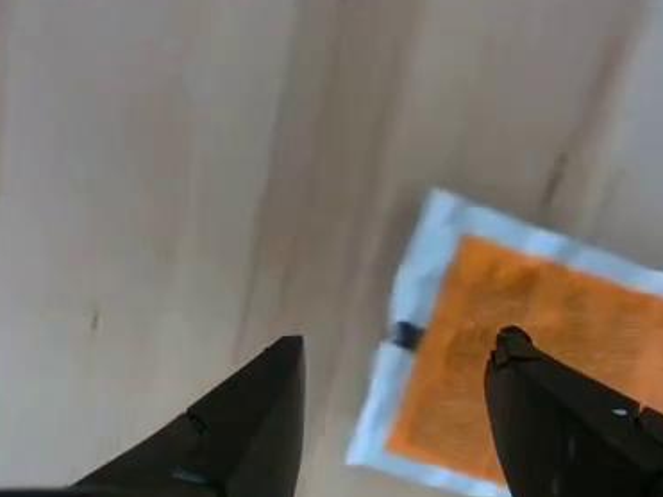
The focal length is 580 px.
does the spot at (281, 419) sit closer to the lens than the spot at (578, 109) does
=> yes
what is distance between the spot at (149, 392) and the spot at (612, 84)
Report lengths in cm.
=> 12.8 centimetres
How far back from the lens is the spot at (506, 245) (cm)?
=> 12.3 centimetres
